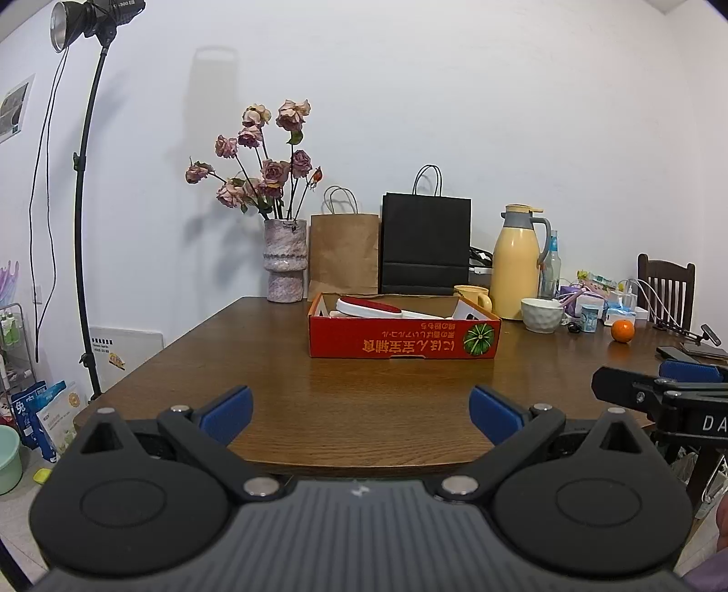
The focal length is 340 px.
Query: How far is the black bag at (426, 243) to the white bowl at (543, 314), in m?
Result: Roughly 0.387 m
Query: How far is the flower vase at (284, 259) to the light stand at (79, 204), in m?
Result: Roughly 0.646 m
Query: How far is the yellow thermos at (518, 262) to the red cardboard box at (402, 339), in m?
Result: Roughly 0.473 m
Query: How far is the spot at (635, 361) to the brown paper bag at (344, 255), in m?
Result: Roughly 0.817 m
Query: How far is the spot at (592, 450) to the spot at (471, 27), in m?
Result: Roughly 1.380 m
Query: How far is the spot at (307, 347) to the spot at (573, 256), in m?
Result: Roughly 1.015 m
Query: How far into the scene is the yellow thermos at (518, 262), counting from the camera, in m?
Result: Roughly 0.828 m
